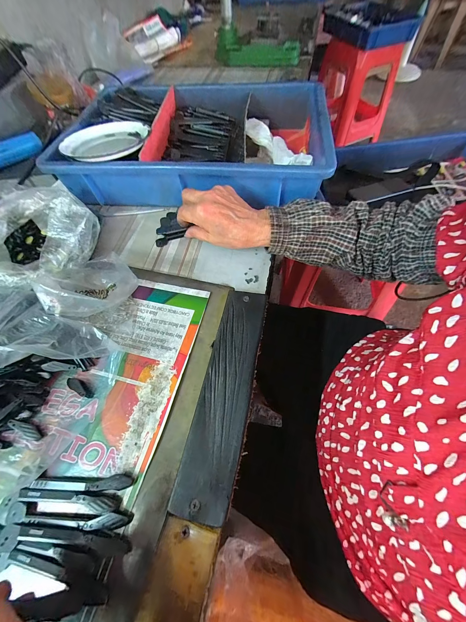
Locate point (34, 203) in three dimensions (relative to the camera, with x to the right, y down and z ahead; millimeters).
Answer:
(-271, -146, 323)

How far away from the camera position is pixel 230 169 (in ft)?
1.070

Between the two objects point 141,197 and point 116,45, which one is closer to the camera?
point 141,197

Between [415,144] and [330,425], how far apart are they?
69.6 cm

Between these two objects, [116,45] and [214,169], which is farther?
[116,45]

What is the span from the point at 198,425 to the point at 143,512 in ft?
0.261

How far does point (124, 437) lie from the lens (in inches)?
9.20

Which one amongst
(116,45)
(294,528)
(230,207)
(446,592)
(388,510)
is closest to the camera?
(446,592)

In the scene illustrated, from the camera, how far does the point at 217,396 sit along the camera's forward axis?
23.9 cm

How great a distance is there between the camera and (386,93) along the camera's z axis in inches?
52.80

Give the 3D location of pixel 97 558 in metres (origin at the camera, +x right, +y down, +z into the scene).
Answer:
(-0.105, 0.193, 0.185)

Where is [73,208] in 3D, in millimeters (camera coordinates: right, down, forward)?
(-216, -139, 321)

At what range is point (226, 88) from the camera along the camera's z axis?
491mm

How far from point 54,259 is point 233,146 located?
0.399 metres

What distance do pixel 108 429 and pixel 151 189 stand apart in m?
0.347

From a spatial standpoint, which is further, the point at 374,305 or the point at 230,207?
the point at 374,305

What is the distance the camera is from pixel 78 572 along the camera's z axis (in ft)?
0.597

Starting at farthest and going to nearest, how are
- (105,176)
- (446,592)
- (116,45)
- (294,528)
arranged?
(116,45), (105,176), (294,528), (446,592)

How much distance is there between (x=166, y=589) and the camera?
0.601ft

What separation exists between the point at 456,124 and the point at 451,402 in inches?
109.38

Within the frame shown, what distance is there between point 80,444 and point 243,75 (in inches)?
42.71

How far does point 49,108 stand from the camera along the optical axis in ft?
1.590

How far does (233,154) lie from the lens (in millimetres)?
478
